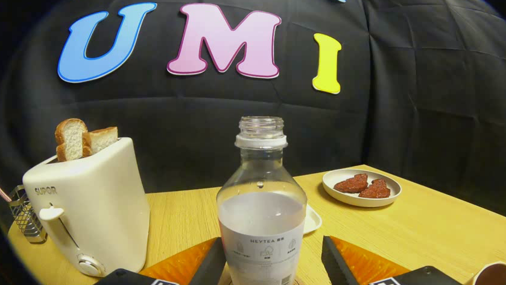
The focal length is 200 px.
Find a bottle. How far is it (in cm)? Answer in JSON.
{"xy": [262, 218], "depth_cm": 10.7}
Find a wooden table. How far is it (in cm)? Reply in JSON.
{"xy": [429, 230], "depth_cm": 25.9}
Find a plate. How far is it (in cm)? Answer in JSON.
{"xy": [342, 195], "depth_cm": 38.4}
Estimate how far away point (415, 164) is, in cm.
80.1
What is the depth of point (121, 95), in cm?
34.3
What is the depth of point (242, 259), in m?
0.115
